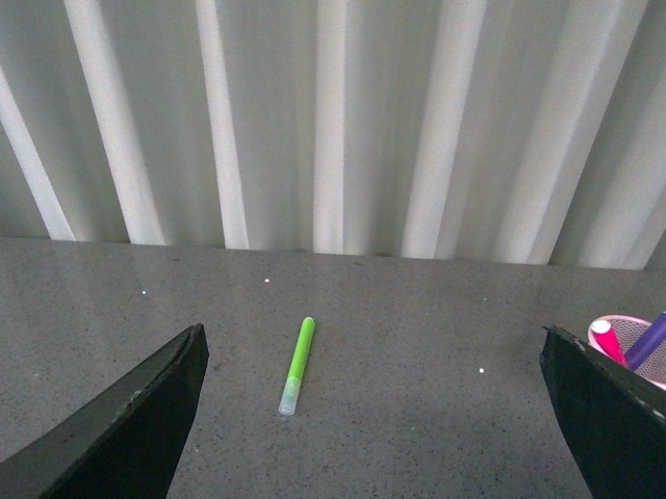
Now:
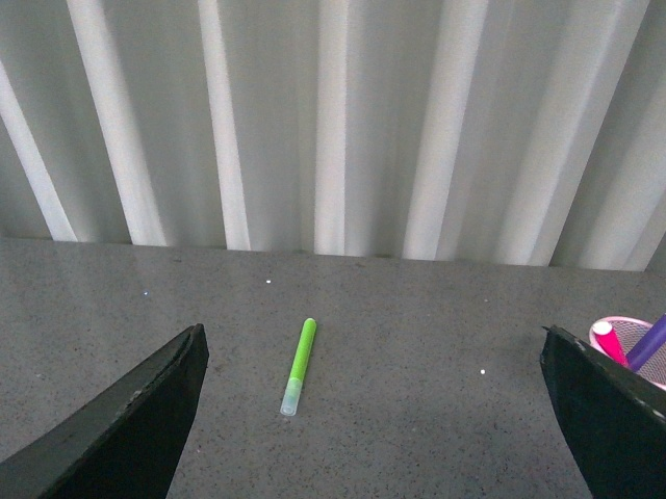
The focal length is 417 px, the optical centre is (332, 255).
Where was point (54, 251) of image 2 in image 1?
[52, 250]
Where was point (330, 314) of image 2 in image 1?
[328, 313]
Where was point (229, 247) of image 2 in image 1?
[227, 246]
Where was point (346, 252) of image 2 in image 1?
[344, 250]
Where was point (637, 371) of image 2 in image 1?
[636, 370]
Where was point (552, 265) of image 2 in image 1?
[551, 264]
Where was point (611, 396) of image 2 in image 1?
on the gripper
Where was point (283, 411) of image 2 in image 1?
[281, 410]
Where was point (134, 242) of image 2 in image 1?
[133, 241]
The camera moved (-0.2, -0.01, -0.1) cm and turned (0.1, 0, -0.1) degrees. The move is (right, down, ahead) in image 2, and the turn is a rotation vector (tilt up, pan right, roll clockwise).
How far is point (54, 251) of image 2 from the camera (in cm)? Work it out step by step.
In image 1: (52, 250)
Lens distortion: small
Corrected for the turn = (52, 250) rotated by (-0.1, 0, 0.1) degrees = (52, 250)
Disparity in x = 52 − 54 = -2 px, too small to triangulate
Depth by eye ≈ 65.8 cm
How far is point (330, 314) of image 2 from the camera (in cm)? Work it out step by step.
In image 1: (328, 313)
Lens distortion: small
Corrected for the turn = (328, 313) rotated by (-0.1, 0, 0.1) degrees = (328, 314)
Disparity in x = 328 − 330 = -2 px, too small to triangulate
Depth by eye ≈ 55.2 cm
